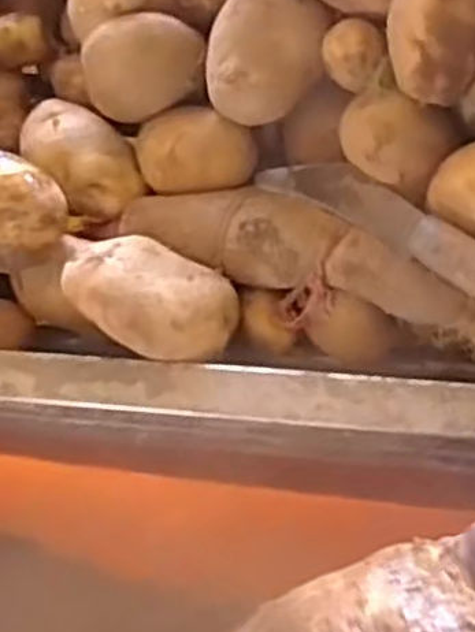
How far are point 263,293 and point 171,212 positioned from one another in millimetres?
68

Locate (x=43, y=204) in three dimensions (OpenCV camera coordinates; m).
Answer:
(-0.101, -0.060, 0.464)

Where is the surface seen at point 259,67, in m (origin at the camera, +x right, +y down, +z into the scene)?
(0.011, -0.131, 0.442)

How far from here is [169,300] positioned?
0.435 meters

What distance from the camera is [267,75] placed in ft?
1.454

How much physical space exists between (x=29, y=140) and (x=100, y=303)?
0.137 meters

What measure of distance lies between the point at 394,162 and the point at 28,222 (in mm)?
192

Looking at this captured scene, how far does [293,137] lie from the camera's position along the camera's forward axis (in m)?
0.493

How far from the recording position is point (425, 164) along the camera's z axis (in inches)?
16.78

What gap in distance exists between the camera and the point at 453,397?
0.401 meters

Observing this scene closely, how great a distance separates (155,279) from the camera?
1.433 feet

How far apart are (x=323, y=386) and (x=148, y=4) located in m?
0.239

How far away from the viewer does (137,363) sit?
17.65 inches

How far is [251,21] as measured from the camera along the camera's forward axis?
1.457ft

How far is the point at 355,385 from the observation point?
0.414m

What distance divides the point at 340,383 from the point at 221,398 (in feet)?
0.193

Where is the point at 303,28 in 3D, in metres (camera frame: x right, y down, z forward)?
(0.035, -0.155, 0.443)

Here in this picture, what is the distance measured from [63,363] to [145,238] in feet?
0.244
